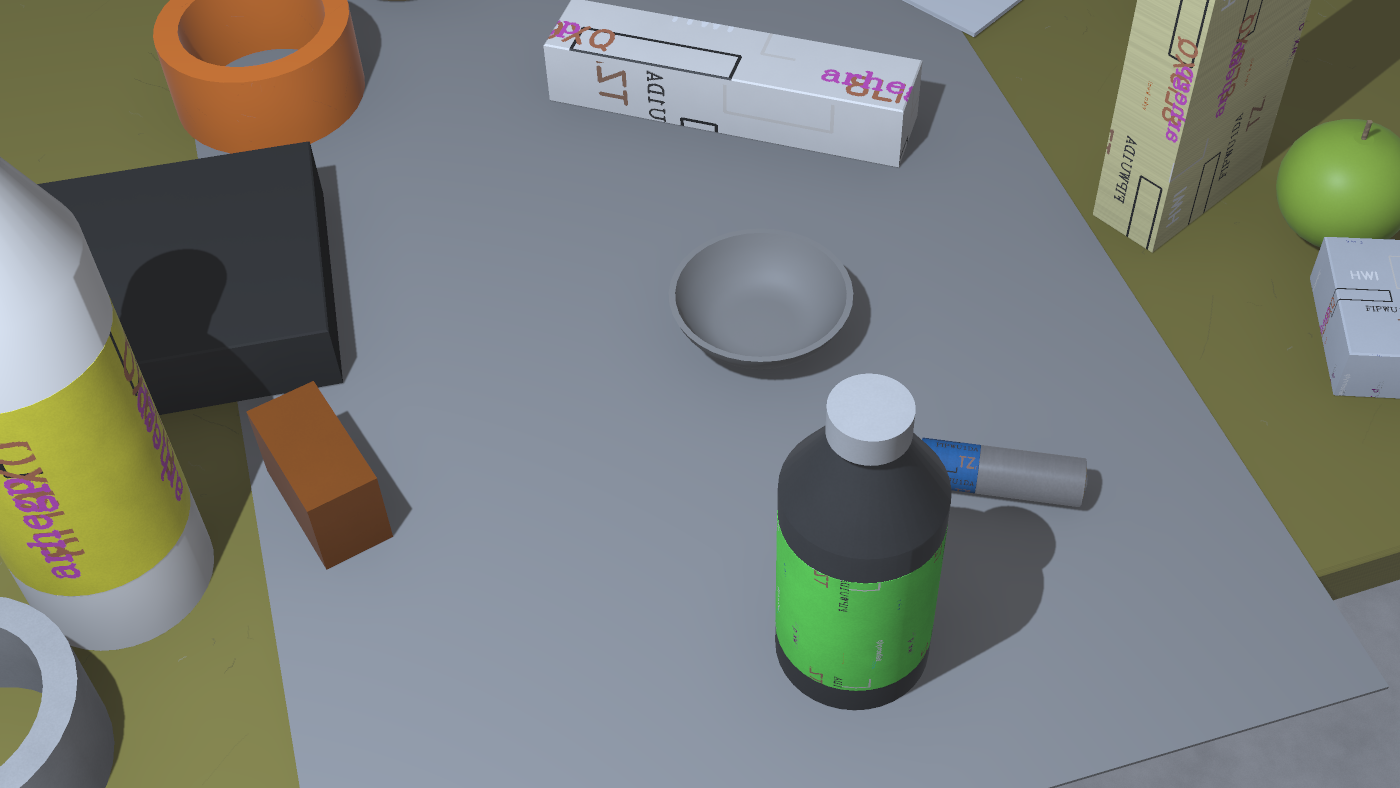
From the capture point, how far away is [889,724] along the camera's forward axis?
66.2 centimetres

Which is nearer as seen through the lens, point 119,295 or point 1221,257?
point 119,295

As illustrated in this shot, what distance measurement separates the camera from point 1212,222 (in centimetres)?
84.0

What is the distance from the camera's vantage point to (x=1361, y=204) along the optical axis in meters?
0.78

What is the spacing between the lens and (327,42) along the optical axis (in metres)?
0.87

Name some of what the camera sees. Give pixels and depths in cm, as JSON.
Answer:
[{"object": "box", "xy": [734, 81], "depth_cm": 86.0}, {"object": "battery", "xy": [1013, 472], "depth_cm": 71.6}]

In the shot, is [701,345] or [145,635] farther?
[701,345]

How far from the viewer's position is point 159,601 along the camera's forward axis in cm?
68.6

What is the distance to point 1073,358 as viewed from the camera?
0.78m

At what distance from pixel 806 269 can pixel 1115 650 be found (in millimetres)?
234

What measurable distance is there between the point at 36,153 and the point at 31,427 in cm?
35.5

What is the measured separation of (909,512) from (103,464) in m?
0.29

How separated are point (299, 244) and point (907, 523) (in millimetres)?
349

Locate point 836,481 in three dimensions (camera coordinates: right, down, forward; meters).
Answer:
(0.047, 0.030, 0.583)

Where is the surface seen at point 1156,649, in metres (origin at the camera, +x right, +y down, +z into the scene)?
(0.183, 0.102, 0.681)

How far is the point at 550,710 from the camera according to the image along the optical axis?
26.35 inches

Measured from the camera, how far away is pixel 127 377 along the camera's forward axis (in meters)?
0.62

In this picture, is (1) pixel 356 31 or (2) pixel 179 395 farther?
(1) pixel 356 31
